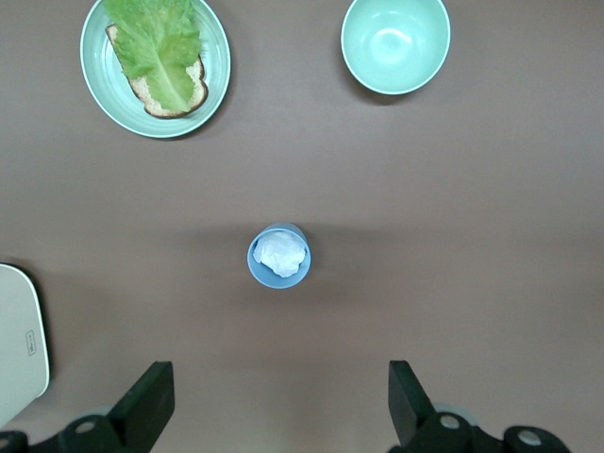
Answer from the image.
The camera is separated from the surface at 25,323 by 54.6 centimeters.
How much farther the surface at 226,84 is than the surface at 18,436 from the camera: 38.8 centimeters.
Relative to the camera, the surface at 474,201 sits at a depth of 54.5 centimeters.
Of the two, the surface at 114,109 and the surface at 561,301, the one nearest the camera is the surface at 114,109.
